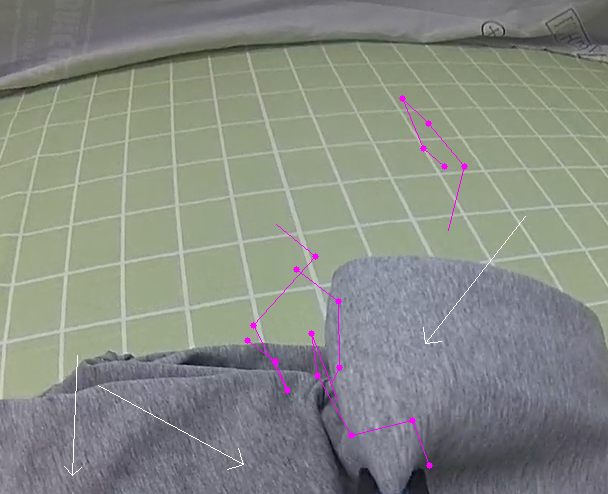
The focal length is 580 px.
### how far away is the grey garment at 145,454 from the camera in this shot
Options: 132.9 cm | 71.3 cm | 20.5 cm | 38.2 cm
20.5 cm

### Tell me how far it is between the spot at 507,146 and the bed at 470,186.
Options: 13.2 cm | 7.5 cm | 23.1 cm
7.5 cm

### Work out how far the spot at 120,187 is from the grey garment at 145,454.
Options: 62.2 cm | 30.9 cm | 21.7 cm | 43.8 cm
21.7 cm

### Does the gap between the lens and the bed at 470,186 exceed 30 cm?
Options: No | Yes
Yes

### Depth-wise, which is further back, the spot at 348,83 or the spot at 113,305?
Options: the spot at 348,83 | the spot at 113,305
the spot at 348,83

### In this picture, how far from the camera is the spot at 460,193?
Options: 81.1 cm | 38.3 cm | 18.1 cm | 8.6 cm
38.3 cm

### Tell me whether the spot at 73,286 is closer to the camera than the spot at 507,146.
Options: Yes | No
Yes

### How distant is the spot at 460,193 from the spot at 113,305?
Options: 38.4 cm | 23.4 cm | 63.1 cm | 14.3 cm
23.4 cm

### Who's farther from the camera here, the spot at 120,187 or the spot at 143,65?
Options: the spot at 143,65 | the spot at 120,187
the spot at 143,65

